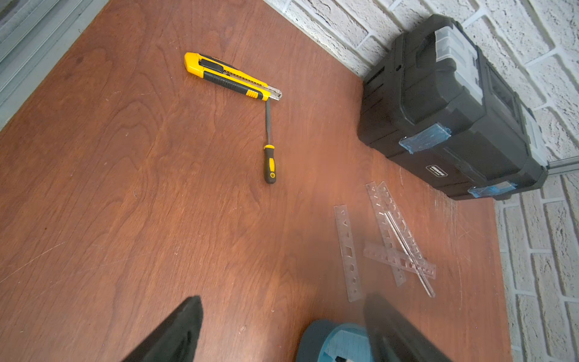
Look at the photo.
Question: If the robot must leave behind whichever item appears nearer the bottom of the photo, which of the yellow utility knife at x=204, y=65 or the small screwdriver at x=270, y=162 does it take?
Answer: the yellow utility knife

Question: A crop window starts centred on the image; to bring it closer to the black toolbox at x=445, y=118, should it slide left or right?
Answer: right

Question: If the photo were a map with north at the top, would the small screwdriver at x=270, y=162 be north of the yellow utility knife at x=204, y=65?
Answer: no

Question: Laying a cloth over one half of the frame, right or left, which half leaves the black toolbox at x=445, y=118 uncovered?
Answer: left

